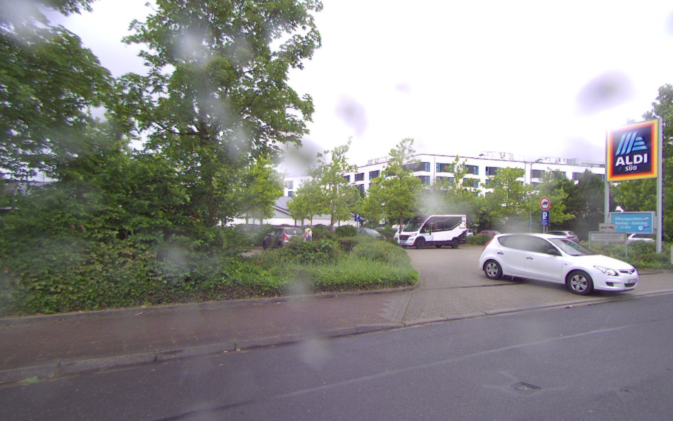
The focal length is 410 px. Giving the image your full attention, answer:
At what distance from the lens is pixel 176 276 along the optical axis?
756cm

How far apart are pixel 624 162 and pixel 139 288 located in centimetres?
2061

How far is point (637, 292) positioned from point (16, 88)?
13912mm

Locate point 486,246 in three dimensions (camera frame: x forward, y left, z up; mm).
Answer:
(13124, -4810, -1109)

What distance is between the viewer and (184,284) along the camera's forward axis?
298 inches

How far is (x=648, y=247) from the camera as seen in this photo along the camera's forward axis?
17576 mm

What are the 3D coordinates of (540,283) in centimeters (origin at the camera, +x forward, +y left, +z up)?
(1139, -569, -195)

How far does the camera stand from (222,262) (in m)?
8.08

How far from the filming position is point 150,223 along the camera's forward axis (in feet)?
24.9

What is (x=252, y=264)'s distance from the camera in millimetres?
8730

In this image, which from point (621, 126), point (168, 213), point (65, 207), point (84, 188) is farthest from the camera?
point (621, 126)

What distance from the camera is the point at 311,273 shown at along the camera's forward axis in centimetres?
907

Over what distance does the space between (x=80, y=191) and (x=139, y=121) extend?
269cm

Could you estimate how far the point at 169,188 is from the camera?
25.8ft

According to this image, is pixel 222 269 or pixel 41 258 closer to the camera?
pixel 41 258

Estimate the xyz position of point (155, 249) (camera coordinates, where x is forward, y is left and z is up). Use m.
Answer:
(7.41, 3.29, -0.68)

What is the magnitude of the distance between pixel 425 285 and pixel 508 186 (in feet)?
128

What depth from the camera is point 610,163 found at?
19.3 m

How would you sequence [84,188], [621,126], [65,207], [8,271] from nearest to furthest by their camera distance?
[8,271], [65,207], [84,188], [621,126]

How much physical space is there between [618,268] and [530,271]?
83.7 inches

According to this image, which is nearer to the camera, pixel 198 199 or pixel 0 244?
pixel 0 244

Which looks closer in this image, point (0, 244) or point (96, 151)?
point (0, 244)

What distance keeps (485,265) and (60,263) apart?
37.0 feet
